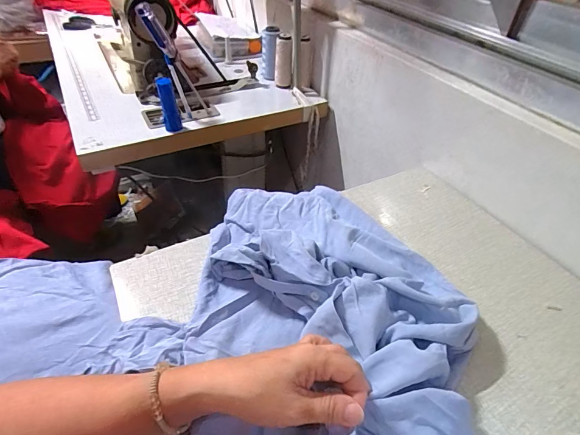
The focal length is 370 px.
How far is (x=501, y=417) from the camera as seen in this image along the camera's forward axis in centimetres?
34.6

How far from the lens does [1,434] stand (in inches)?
10.73

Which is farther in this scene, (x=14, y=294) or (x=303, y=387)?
(x=14, y=294)

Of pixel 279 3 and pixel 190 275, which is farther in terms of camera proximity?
pixel 279 3

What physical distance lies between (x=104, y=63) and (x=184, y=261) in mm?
816

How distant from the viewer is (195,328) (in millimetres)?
374

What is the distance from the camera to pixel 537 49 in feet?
1.700

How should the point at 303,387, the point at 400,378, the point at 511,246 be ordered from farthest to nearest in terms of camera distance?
the point at 511,246, the point at 400,378, the point at 303,387

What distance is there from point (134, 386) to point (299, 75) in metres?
0.771

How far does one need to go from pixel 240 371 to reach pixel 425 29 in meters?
0.645

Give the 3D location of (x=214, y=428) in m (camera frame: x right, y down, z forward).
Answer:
(-0.064, 0.180, 0.312)

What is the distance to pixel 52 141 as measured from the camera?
1006 mm

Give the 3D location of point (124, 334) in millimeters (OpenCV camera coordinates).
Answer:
(-171, 121, 381)

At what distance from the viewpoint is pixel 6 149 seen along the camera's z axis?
36.88 inches

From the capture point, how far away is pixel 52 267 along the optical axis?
64.0cm

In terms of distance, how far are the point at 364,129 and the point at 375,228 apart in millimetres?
336

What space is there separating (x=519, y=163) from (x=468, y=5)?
0.272 m

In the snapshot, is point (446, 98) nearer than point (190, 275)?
No

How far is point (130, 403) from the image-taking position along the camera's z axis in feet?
0.922

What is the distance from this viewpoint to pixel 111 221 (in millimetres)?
1616

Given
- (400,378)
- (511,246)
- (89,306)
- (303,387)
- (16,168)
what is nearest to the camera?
(303,387)

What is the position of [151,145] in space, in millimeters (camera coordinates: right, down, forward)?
(-266, -138, 714)

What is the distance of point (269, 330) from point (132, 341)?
5.50 inches
